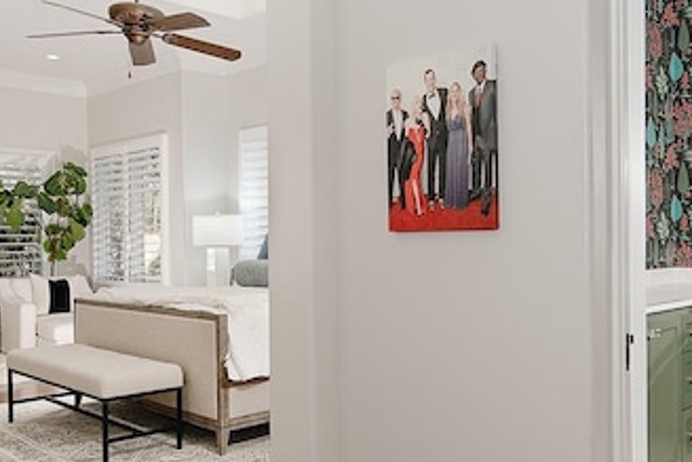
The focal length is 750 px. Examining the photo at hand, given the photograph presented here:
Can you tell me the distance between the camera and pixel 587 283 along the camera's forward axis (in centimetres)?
182

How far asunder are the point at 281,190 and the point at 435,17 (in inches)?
27.1

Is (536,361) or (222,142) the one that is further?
(222,142)

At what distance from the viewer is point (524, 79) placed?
193 cm

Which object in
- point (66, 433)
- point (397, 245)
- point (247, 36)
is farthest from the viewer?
point (247, 36)

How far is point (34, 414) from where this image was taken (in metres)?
4.69

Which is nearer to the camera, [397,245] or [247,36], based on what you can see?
[397,245]

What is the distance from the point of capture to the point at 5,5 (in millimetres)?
5645

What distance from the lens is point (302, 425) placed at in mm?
2306

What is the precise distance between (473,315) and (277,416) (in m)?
0.76

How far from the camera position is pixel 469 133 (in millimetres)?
2020

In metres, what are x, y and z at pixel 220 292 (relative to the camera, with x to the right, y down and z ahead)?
(-0.80, 0.39, 4.64)

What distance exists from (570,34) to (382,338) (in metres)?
0.97

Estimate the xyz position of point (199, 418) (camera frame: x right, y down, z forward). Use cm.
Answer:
(-82, 104, 405)

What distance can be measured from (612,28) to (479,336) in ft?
2.74

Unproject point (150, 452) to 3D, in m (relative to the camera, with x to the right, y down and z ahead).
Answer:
(-1.05, 1.19, 3.88)

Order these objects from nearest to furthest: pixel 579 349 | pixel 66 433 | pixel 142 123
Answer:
pixel 579 349 → pixel 66 433 → pixel 142 123

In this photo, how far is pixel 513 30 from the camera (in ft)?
6.40

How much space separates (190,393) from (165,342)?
342 mm

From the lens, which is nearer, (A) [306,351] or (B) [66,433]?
(A) [306,351]

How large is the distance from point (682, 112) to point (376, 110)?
3.27 meters

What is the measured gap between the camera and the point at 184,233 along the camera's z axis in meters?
7.58

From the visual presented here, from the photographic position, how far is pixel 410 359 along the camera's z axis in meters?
2.17
